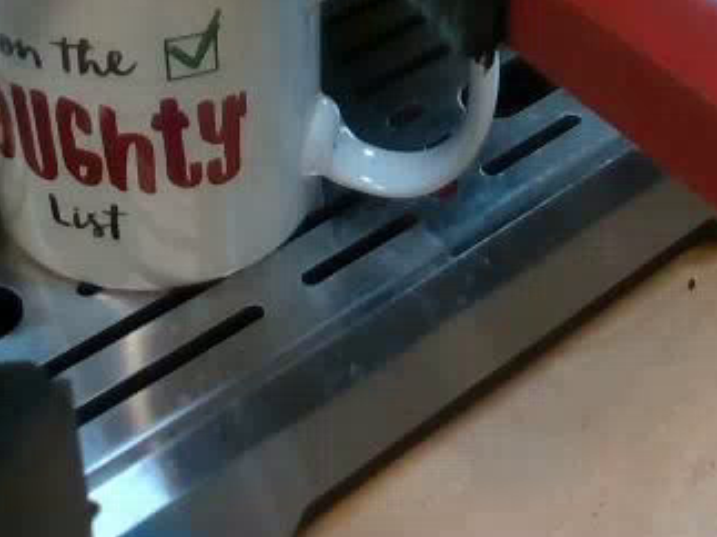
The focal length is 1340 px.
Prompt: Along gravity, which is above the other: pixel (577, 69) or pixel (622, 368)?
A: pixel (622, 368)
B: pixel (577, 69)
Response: B: pixel (577, 69)

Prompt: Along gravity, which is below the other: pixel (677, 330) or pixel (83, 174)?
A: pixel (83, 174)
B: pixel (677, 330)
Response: B: pixel (677, 330)

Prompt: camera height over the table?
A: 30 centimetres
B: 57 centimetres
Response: A: 30 centimetres

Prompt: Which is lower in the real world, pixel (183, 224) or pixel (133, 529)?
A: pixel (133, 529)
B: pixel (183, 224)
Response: A: pixel (133, 529)

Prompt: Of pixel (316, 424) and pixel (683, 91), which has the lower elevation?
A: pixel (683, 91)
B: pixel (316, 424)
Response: B: pixel (316, 424)

